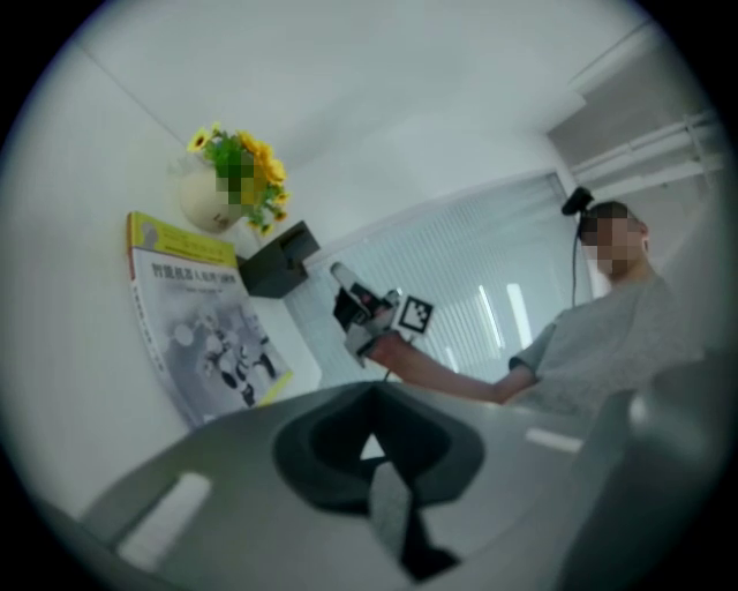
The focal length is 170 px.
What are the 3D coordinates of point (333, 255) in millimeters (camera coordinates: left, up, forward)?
(110, 121, 495)

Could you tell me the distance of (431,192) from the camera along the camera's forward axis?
20.39 inches

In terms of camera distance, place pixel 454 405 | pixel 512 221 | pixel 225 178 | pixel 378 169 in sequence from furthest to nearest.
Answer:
pixel 512 221 > pixel 378 169 > pixel 225 178 > pixel 454 405

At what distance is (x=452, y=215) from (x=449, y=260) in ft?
0.535

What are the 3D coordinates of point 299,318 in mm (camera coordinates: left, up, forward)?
(213, -62, 491)

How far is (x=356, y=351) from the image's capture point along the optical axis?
286 mm

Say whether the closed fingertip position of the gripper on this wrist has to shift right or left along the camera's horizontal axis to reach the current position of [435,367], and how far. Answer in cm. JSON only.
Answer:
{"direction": "right", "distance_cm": 10.6}

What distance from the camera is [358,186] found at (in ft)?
1.591

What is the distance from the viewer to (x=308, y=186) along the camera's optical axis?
1.524 ft

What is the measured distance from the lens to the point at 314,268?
1.607 ft

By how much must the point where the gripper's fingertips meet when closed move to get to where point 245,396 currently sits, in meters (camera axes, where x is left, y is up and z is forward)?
(0.155, -0.062, 0.050)

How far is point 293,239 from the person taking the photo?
31.9 centimetres

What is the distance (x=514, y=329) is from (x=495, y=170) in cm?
68.7

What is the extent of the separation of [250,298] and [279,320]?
102mm

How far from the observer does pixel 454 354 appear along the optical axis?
56.1 cm

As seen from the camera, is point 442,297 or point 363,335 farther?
point 442,297

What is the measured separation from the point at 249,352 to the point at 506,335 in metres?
0.825

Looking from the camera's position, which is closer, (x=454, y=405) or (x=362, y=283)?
(x=454, y=405)

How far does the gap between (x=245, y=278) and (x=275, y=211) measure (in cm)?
15.3

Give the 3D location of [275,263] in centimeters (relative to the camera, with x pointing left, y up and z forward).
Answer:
(17.6, 6.1, 29.1)

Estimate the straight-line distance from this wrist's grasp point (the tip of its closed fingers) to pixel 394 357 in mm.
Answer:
190

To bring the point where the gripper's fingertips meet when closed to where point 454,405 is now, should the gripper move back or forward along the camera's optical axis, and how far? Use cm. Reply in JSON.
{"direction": "back", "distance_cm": 4.3}

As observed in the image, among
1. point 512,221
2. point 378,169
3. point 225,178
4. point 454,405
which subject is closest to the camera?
point 454,405

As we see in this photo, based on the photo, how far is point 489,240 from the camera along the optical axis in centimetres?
56.1

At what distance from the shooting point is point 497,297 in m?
0.577

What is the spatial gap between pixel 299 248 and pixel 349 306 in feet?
0.587
